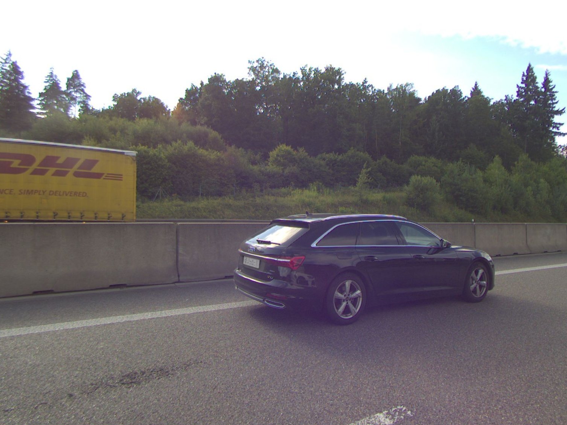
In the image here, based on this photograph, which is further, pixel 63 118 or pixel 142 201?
pixel 63 118

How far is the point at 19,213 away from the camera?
587 inches

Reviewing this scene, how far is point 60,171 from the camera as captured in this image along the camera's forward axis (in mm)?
15609

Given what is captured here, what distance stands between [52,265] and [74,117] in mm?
60897

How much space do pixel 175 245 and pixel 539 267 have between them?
9730 millimetres

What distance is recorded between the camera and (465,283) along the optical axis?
640 cm

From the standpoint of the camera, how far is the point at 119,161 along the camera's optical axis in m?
16.8

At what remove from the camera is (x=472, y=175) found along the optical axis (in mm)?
50557

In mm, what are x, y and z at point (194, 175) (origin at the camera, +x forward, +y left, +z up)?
(38736, 9388, 3691)

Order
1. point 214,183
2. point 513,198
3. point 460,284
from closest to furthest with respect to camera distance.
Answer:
1. point 460,284
2. point 214,183
3. point 513,198

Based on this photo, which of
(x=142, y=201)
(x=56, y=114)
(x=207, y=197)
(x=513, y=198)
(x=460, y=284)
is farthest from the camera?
(x=513, y=198)

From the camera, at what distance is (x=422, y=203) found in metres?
46.6

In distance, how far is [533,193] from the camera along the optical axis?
6100 centimetres

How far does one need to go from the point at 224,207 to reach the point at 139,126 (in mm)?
28708

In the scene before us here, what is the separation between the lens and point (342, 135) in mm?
73823

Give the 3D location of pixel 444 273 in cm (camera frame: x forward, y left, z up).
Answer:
(604, -260, -95)

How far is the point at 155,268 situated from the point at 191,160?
32.7 m

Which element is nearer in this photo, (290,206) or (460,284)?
(460,284)

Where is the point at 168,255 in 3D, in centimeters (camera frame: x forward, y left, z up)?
(760, 237, -84)

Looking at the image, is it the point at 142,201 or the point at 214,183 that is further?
the point at 214,183

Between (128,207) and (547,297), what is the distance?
15881mm

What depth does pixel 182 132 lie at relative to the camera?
5858cm

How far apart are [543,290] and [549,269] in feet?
11.6
